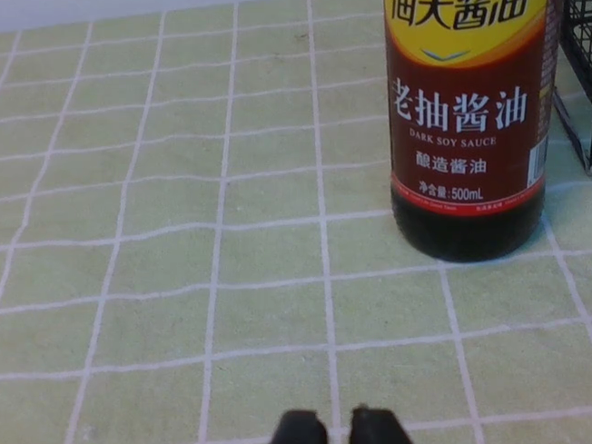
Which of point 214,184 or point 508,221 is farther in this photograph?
point 214,184

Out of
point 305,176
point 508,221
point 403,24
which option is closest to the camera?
point 403,24

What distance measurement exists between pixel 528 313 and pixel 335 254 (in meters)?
0.086

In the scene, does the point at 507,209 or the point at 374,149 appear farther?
the point at 374,149

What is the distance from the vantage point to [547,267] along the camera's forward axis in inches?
13.11

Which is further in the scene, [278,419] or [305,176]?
[305,176]

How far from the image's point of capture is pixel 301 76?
0.476 metres

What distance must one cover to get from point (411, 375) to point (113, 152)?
21.6 centimetres

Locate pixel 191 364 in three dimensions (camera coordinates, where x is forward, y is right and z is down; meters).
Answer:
(0.312, -0.040, 0.055)

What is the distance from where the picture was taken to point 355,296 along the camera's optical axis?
1.089ft

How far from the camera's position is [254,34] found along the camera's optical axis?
20.55 inches

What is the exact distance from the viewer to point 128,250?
0.370 meters

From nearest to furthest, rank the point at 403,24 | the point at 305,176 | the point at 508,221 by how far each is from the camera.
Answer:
the point at 403,24
the point at 508,221
the point at 305,176

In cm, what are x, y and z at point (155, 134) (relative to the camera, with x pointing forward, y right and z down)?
(44.3, -7.5, -4.6)

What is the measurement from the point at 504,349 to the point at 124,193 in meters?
0.201

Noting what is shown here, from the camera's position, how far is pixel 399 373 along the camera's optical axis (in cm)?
29.7

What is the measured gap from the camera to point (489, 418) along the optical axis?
0.278 metres

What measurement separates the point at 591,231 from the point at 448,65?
0.115 meters

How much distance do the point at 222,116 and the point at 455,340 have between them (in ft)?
0.666

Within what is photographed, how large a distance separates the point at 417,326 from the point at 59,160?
0.220m

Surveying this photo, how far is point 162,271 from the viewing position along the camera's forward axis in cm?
35.6

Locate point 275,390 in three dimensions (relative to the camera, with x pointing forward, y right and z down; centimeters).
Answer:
(29.8, -0.7, 6.2)

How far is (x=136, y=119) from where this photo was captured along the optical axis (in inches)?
18.04
